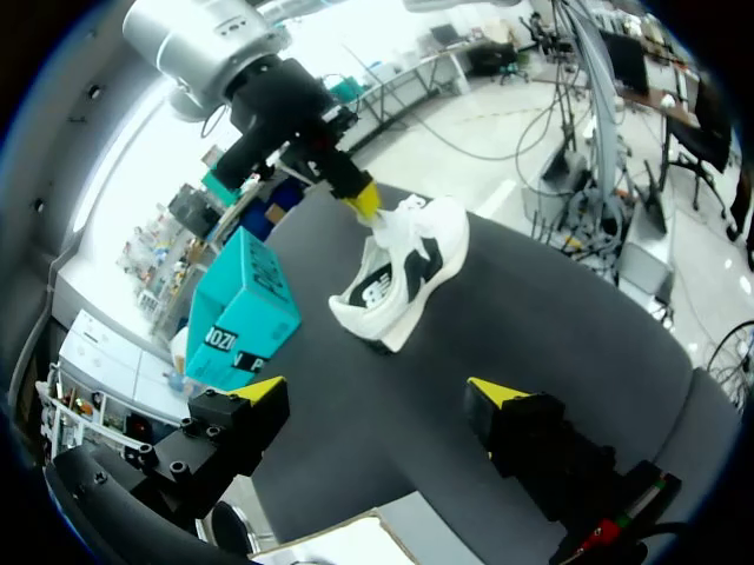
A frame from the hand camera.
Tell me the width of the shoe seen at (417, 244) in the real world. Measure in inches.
It measures about 5.0 inches.
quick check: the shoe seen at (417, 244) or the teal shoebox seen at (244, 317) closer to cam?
The shoe is the nearer one.
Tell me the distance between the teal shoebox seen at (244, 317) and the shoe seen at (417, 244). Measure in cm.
Approximately 35.1 centimeters.
